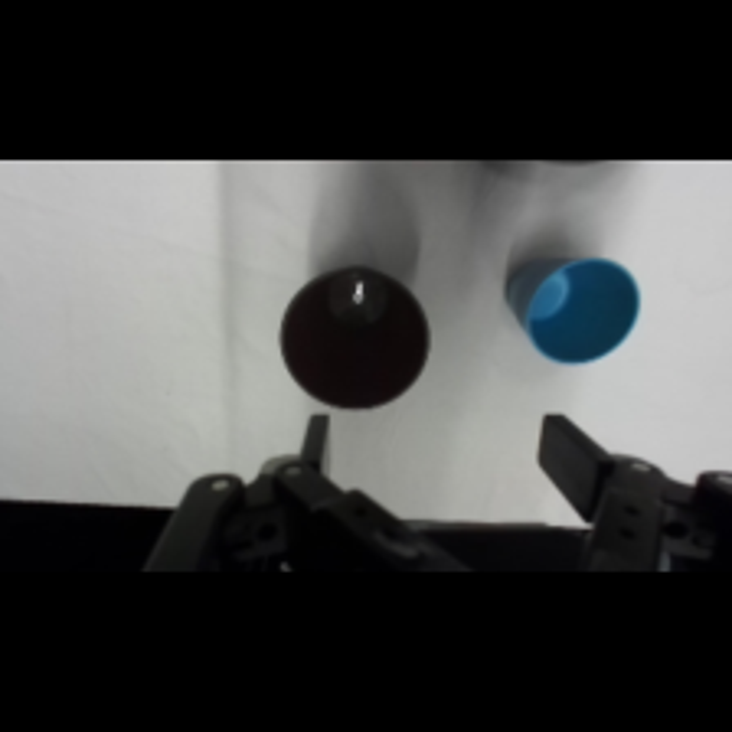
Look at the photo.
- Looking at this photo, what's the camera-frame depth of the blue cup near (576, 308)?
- 345 millimeters
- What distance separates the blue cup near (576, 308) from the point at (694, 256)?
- 113 millimeters
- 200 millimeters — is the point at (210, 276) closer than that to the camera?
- no
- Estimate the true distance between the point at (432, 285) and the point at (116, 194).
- 284 millimeters
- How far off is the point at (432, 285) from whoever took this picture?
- 360 millimeters
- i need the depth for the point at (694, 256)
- 346 millimeters
